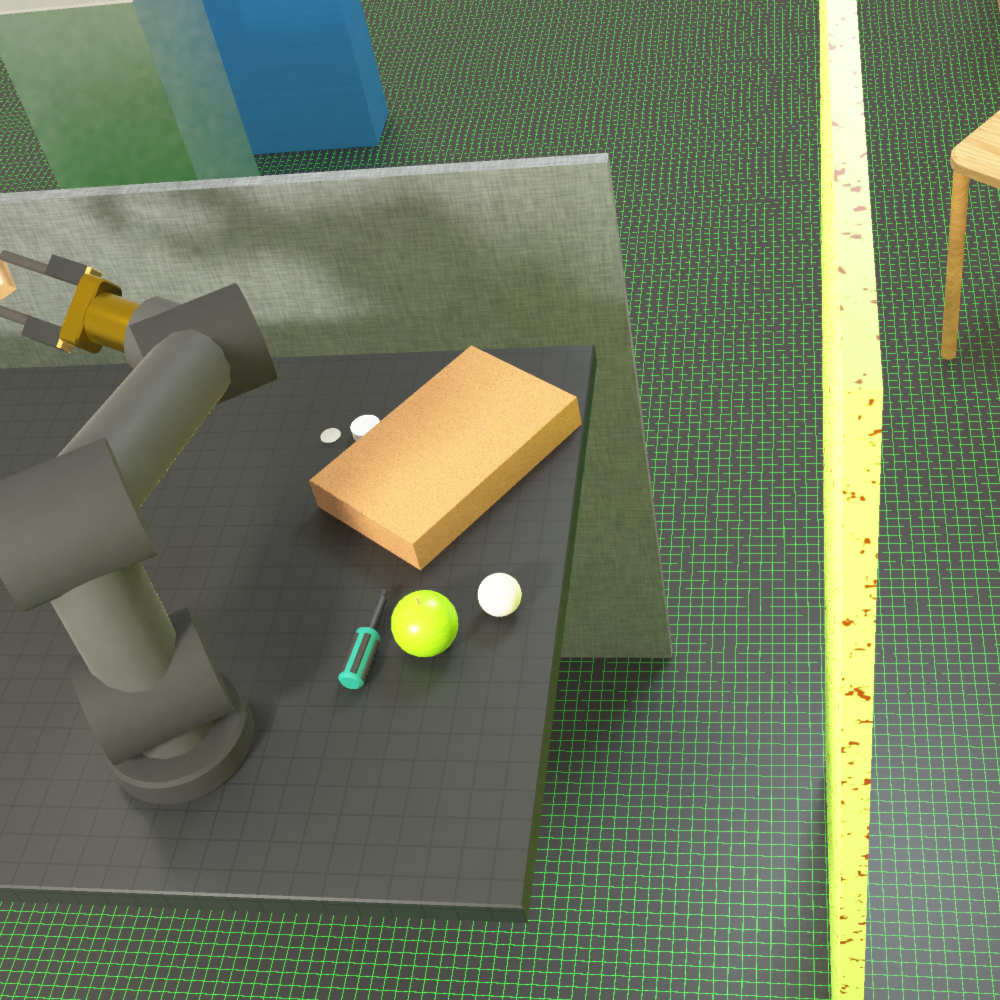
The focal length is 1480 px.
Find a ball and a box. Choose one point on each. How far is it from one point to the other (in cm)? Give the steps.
Ball: pixel (499, 594), depth ≈ 143.3 cm
Box: pixel (446, 455), depth ≈ 157.3 cm
Difference in the image plane ≈ 15.0 cm
Depth difference = 157.3 - 143.3 = 14.0 cm
Total distance = √(difference in the image plane² + depth difference²) = √(15.0² + 14.0²) = 20.5 cm
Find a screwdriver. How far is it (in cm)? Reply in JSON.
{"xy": [363, 648], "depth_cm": 143.1}
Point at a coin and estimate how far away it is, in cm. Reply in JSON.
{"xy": [330, 435], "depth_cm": 168.5}
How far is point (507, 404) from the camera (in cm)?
161.2
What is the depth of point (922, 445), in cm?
273.5
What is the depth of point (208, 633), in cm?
151.1
